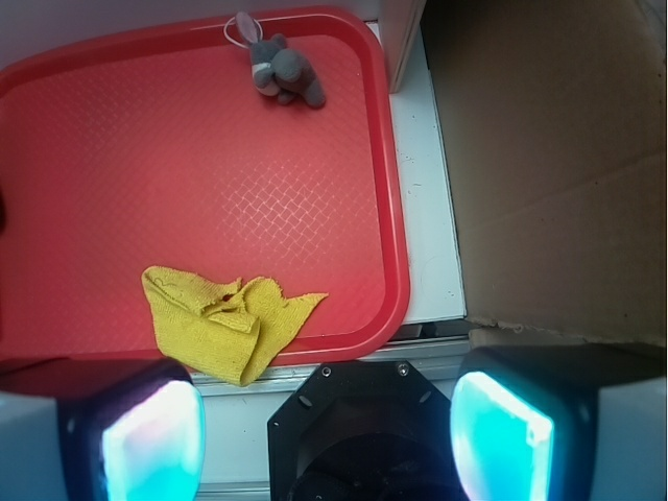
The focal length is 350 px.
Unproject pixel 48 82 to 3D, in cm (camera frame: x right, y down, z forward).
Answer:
(-27.4, -17.6, 32.2)

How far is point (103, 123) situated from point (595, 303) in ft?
1.326

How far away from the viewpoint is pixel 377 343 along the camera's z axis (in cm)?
29.8

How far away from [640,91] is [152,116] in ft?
1.157

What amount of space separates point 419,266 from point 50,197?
0.355m

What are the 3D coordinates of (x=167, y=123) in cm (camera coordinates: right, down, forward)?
(-14.2, -12.5, 31.9)

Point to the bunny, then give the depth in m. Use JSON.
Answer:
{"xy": [282, 72], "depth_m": 0.278}

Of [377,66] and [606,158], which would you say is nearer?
[606,158]

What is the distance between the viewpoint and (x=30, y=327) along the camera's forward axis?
12.27 inches

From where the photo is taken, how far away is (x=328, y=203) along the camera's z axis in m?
0.315

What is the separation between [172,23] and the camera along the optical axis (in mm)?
305

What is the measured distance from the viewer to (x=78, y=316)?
311 millimetres

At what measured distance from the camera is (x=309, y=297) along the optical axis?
30.8 centimetres

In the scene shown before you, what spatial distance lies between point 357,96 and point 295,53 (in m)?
0.071

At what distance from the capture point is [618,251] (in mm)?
136

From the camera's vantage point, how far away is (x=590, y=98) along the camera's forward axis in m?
0.137

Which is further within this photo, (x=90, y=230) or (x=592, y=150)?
(x=90, y=230)

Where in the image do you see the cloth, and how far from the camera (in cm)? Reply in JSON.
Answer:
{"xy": [225, 318], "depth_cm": 29.4}
